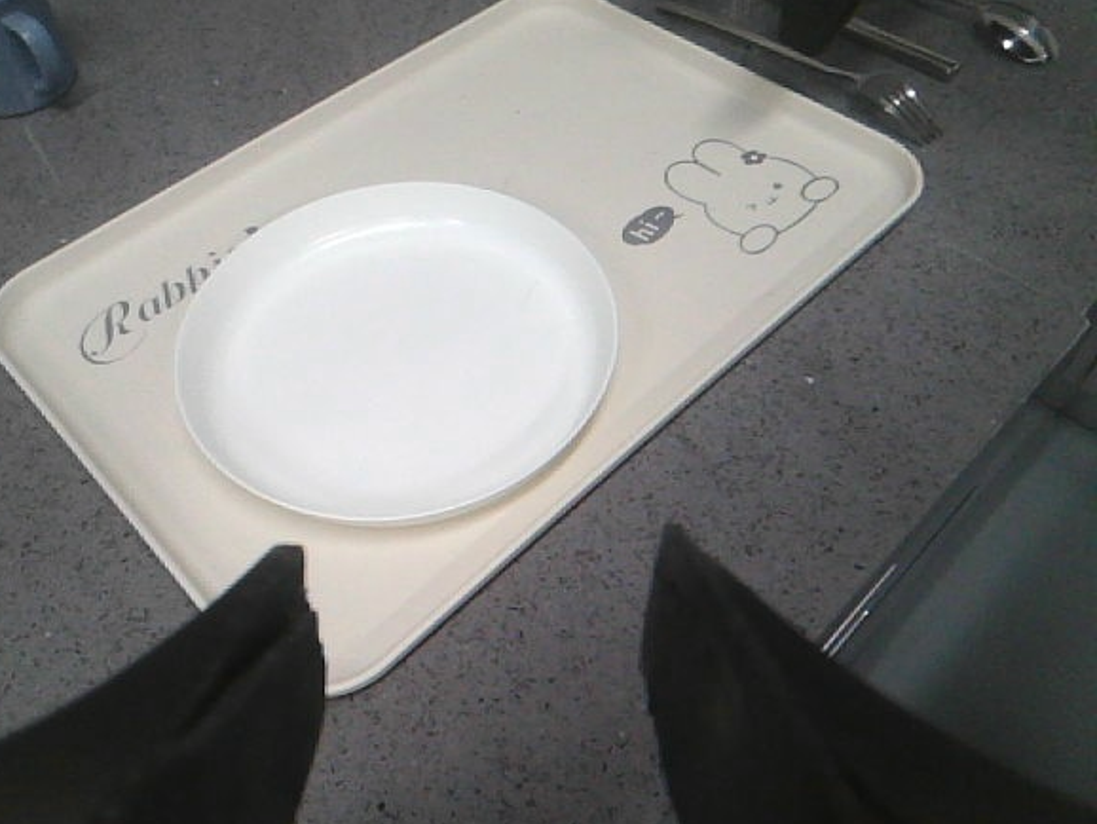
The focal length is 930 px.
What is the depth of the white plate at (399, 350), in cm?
38.6
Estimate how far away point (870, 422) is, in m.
0.364
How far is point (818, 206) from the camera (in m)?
0.437
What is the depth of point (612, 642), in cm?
31.8
